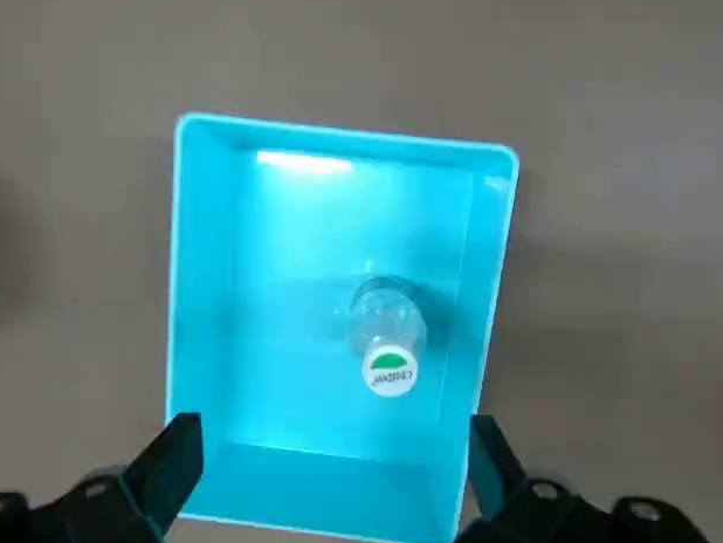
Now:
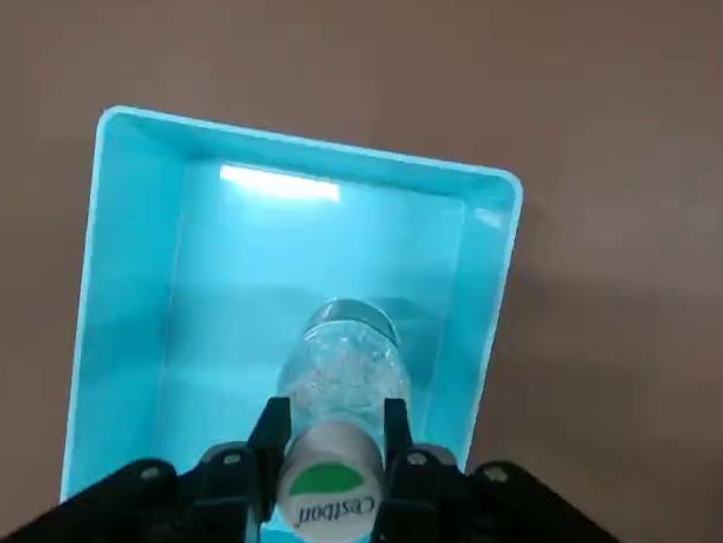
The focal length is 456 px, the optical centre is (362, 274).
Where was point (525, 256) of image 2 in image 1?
[525, 216]
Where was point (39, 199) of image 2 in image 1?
[115, 193]
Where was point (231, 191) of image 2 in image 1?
[273, 175]
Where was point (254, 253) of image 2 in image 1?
[296, 227]
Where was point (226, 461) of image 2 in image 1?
on the gripper
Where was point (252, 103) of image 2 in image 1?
[287, 100]
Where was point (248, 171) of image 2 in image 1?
[287, 158]
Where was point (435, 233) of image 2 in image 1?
[448, 201]
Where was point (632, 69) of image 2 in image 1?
[611, 49]
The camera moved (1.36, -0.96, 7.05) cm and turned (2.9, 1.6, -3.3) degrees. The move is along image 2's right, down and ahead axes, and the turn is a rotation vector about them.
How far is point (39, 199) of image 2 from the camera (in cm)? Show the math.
Same point in image 1: (115, 193)
Lens distortion: small
Without the rotation = (115, 193) rotated by (-2.9, -1.6, 3.3) degrees = (105, 201)
Disparity in x = 105 - 39 = 66 px
Pixels from centre = 105 - 362 = -257 px
Depth = (focal length × move right - pixels from centre × move ahead) / disparity = (456 × 1.36 - (-257) × 7.05) / 66 = (620.16 - (-1811.85)) / 66 = 2432.01 / 66 = 36.8 cm
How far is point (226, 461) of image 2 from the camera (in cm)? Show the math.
Same point in image 1: it moves with the camera, so can't triangulate
Depth by eye ≈ 10.7 cm
